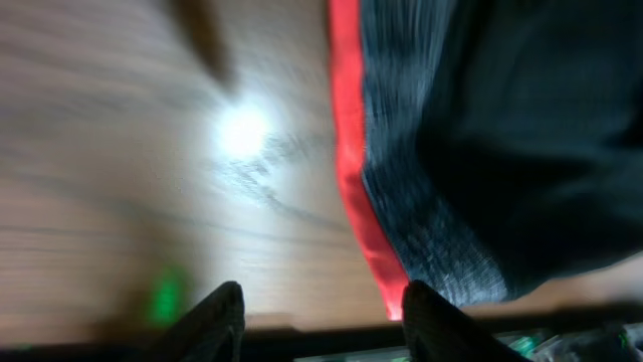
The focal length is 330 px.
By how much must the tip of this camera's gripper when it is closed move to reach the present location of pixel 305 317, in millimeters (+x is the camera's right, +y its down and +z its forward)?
(-13, 70, 153)

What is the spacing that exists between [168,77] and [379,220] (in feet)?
0.341

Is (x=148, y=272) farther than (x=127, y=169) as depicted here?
Yes

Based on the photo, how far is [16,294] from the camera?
15.4 centimetres

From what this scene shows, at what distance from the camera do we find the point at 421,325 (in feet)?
0.254

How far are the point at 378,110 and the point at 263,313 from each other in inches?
6.77

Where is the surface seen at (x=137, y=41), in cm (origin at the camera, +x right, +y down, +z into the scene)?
(-5.2, -3.9, 9.0)

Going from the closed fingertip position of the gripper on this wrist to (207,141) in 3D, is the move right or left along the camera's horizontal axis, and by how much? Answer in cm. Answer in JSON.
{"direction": "left", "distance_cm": 4.1}

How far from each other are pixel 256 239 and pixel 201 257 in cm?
3.0

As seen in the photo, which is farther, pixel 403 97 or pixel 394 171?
pixel 394 171

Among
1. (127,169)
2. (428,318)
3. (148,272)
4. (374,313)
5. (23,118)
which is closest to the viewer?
(428,318)

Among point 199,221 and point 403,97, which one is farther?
point 199,221

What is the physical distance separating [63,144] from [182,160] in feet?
0.120

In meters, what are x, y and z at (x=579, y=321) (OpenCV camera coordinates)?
(0.323, 0.177, 0.409)

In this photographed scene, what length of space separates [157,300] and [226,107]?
5.29 inches

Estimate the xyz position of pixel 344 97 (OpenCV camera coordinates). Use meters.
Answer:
(0.007, -0.029, 0.114)

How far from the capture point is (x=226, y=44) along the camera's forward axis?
97mm

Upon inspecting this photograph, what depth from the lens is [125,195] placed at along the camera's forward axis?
0.128 metres

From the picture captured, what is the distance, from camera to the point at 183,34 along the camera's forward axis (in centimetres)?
9.2

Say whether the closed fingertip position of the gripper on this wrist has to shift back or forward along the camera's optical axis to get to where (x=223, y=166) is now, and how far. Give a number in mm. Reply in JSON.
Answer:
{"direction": "forward", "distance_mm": 34}

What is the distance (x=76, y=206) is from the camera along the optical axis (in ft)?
0.412

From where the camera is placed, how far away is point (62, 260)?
0.145 m

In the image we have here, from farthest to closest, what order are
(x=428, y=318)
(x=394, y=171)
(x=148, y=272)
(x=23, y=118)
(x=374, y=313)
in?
(x=374, y=313) → (x=148, y=272) → (x=394, y=171) → (x=23, y=118) → (x=428, y=318)

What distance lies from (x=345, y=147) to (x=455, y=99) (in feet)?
0.149

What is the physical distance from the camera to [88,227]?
0.135 metres

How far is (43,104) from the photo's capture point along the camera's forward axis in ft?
0.315

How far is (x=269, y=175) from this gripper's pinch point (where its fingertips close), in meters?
0.060
